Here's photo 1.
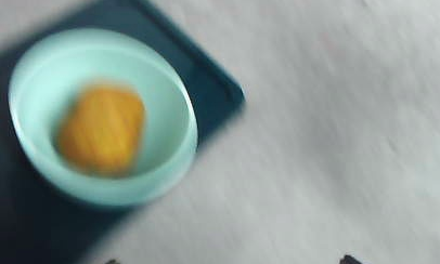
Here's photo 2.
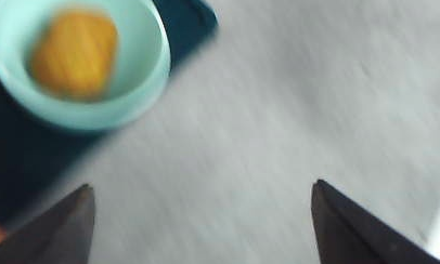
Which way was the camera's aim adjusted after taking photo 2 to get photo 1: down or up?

up

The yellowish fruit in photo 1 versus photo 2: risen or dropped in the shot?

dropped

